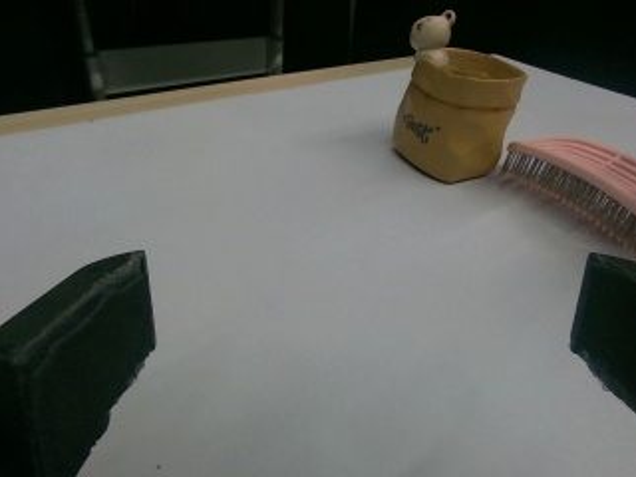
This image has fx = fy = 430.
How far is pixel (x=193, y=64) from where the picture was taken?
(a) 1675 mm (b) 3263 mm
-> (a) 1675 mm
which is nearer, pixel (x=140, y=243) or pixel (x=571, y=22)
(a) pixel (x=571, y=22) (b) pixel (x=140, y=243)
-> (b) pixel (x=140, y=243)
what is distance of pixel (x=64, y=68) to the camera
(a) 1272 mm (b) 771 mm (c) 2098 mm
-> (a) 1272 mm
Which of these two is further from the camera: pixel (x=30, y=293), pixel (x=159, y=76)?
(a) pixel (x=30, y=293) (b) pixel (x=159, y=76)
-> (b) pixel (x=159, y=76)
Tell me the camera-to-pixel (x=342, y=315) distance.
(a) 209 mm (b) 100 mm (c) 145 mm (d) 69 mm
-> (a) 209 mm
